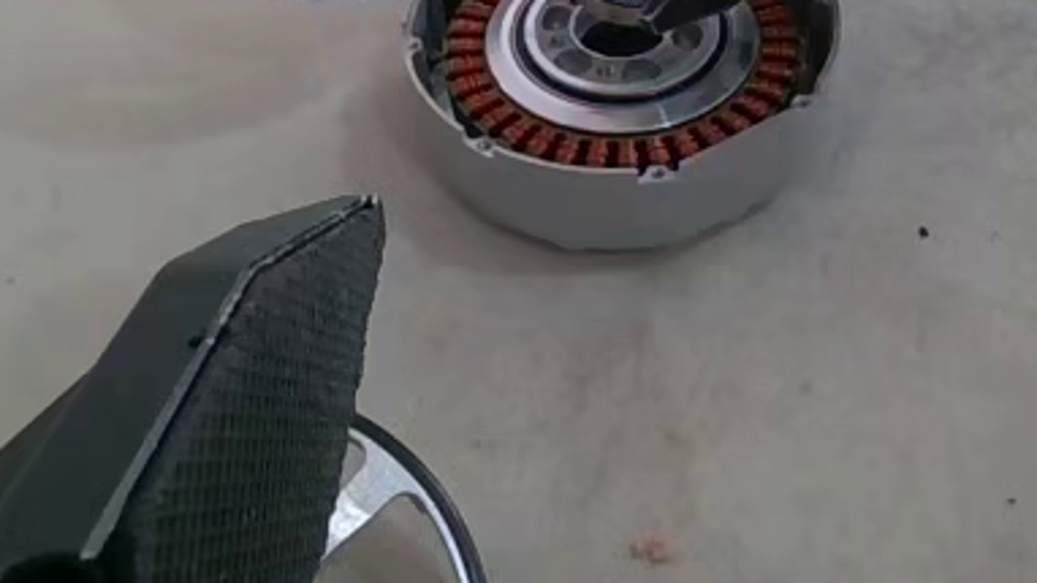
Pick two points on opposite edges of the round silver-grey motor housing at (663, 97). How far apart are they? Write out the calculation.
True size ≈ 9.0 cm
Opposite edges: (405, 33), (816, 135)
Apparent size = √((816 - 405)² + (135 - 33)²) = 423 px
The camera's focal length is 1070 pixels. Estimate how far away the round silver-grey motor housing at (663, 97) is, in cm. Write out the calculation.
Depth = focal length · true size / apparent size = 1070 · 9.0 / 423 = 22.8 cm
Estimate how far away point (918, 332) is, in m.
0.21
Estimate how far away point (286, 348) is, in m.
0.08
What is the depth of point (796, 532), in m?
0.18
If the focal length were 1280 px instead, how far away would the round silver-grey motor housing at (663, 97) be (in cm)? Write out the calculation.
Depth = focal length · true size / apparent size = 1280 · 9.0 / 423 = 27.2 cm
